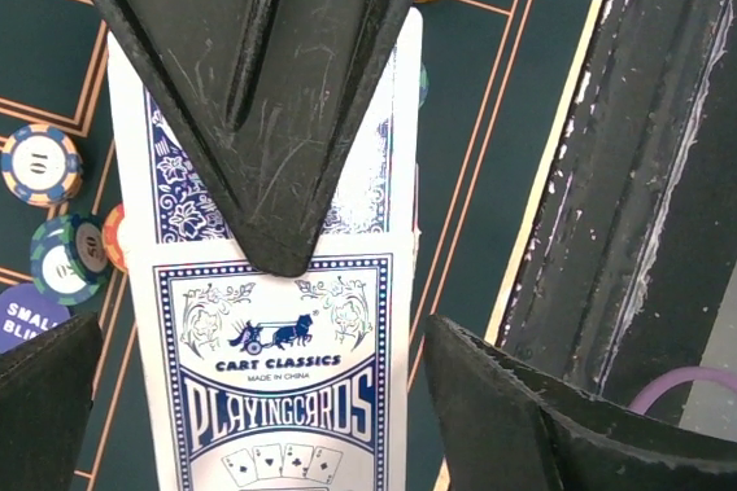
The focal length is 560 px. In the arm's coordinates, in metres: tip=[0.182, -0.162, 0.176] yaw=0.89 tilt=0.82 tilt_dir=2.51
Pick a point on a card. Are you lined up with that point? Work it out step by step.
Card: at (326, 457)
Going straight down, the gripper lands at: (261, 327)
Gap right in the picture ≈ 0.017 m
Gap up in the picture ≈ -0.030 m
Picture right, in the arm's axes = (cos(yaw), sin(yaw)) = (cos(0.89), sin(0.89)) = (0.629, 0.777)
Picture up, in the arm's axes = (-sin(yaw), cos(yaw)) = (-0.777, 0.629)
Move = gap right · picture right + gap up · picture up = 0.017 · (0.629, 0.777) + (-0.030) · (-0.777, 0.629) = (0.034, -0.006) m
Goal = tip + move = (0.182, -0.162) + (0.034, -0.006) = (0.216, -0.168) m
Distance to move = √(0.034² + (-0.006)²) = 0.035 m
Lined up (within 0.02 m)? 0.035 ≥ 0.02, so no
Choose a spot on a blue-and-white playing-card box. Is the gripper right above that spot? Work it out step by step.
Blue-and-white playing-card box: at (277, 351)
Going straight down, the gripper lands at: (261, 327)
Gap right in the picture ≈ 0.005 m
Gap up in the picture ≈ -0.003 m
Picture right, in the arm's axes = (cos(yaw), sin(yaw)) = (cos(0.89), sin(0.89)) = (0.629, 0.777)
Picture up, in the arm's axes = (-sin(yaw), cos(yaw)) = (-0.777, 0.629)
Move = gap right · picture right + gap up · picture up = 0.005 · (0.629, 0.777) + (-0.003) · (-0.777, 0.629) = (0.005, 0.002) m
Goal = tip + move = (0.182, -0.162) + (0.005, 0.002) = (0.187, -0.160) m
Distance to move = √(0.005² + 0.002²) = 0.005 m
Lined up (within 0.02 m)? 0.005 < 0.02, so yes
